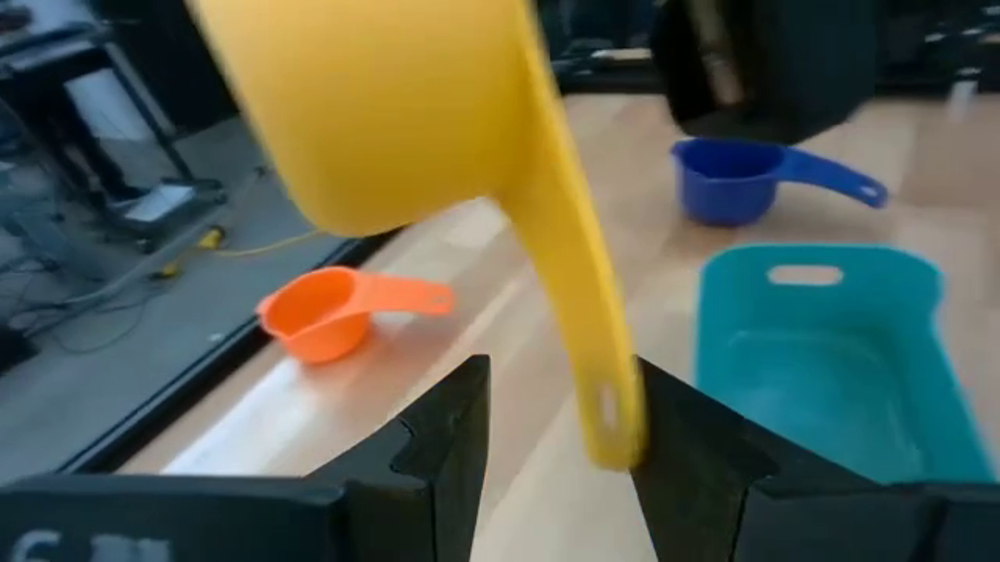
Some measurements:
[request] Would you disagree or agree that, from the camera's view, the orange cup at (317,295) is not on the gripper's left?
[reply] disagree
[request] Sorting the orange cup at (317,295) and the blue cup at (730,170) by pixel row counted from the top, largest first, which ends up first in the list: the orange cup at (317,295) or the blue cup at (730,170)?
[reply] the orange cup
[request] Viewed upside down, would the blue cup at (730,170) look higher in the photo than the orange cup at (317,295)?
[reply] no
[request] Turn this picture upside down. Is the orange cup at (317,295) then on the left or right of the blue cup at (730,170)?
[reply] right
